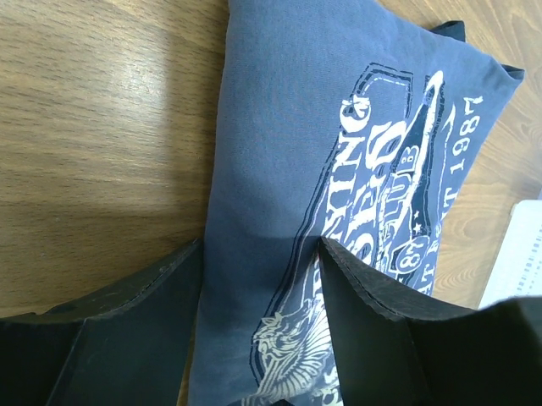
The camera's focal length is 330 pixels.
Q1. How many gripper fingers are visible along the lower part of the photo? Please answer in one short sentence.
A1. Two gripper fingers are visible.

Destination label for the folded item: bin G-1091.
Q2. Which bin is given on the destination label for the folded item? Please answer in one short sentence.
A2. The destination label gives bin G-1091.

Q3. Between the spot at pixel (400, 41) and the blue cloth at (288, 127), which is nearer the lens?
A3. The blue cloth at (288, 127)

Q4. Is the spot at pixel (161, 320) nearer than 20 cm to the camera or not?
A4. Yes

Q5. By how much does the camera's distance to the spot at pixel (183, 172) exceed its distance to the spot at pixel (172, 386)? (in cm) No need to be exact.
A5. Around 4 cm

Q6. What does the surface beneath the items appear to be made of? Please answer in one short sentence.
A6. The surface appears to be made of wood.

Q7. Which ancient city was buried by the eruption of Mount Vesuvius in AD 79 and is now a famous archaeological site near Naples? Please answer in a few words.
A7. The city of Pompeii

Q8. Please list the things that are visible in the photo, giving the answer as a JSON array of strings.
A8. ["dark blue cloth with a white print", "brown tabletop", "black gripper fingers", "white object at the right edge"]

